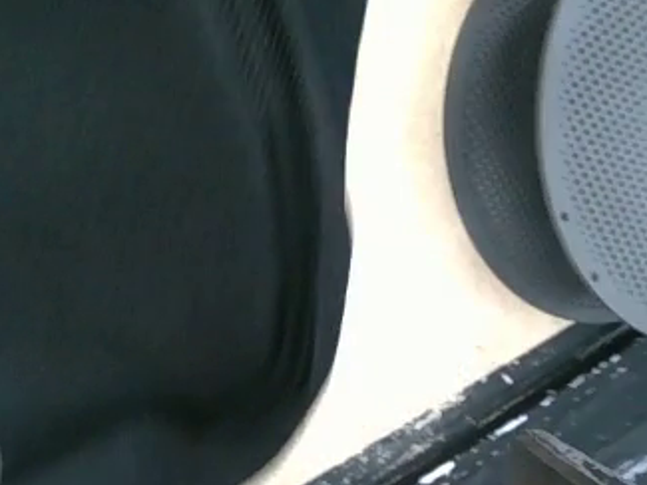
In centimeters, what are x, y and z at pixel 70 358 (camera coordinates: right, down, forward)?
(-9.4, 4.3, 31.3)

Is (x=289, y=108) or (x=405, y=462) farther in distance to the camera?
(x=405, y=462)

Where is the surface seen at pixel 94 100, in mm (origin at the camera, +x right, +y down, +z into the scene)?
(-82, -50, 306)

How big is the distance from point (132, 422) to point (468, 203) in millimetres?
181

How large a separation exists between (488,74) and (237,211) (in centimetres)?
14.2

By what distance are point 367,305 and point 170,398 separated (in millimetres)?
99

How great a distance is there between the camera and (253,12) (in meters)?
0.318

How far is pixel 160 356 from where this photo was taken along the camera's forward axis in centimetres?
33.0

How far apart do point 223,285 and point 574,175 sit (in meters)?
0.144

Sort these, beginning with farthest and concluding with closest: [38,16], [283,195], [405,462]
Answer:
[405,462], [283,195], [38,16]

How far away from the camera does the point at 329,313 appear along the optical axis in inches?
14.30

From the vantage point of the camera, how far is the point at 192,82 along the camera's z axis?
1.043 ft

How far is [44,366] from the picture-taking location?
309 millimetres

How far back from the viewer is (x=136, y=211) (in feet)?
1.040

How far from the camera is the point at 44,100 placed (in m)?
0.299

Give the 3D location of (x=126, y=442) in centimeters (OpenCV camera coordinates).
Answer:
(-7.7, 7.8, 32.9)

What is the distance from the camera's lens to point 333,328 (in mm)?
370

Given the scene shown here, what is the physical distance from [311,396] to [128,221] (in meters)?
0.113

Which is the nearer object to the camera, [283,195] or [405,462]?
[283,195]

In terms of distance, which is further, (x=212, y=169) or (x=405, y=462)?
(x=405, y=462)

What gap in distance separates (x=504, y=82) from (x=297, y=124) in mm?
119

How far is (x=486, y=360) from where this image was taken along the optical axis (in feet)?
1.360

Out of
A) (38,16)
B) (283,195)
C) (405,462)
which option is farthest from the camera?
(405,462)
